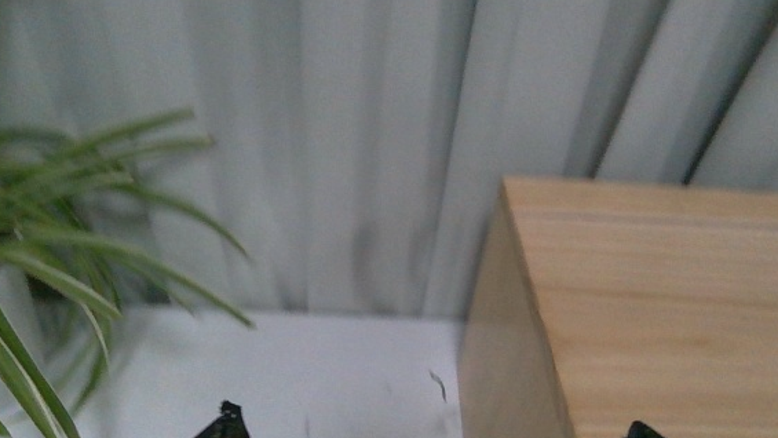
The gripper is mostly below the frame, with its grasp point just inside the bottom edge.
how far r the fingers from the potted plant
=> 44.4 cm
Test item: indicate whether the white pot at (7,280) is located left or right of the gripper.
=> Left
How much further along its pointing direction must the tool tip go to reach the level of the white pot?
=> 28.4 cm
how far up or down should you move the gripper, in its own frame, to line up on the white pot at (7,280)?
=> Down by 12.1 cm
